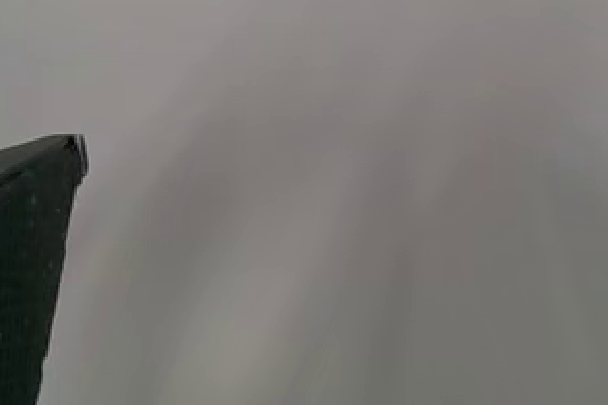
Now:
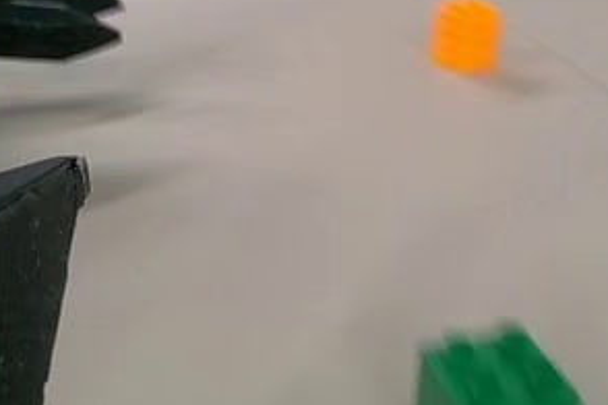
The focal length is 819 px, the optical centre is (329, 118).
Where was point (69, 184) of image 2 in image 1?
on the gripper
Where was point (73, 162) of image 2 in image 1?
on the gripper
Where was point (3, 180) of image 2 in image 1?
on the gripper
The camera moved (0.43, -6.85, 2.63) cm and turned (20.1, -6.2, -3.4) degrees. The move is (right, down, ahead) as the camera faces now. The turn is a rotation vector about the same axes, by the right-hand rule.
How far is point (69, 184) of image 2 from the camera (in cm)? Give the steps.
Same point in image 1: it moves with the camera, so can't triangulate
Depth ≈ 9.9 cm
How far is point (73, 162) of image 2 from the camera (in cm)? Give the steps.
Same point in image 1: it moves with the camera, so can't triangulate
Depth ≈ 10.1 cm
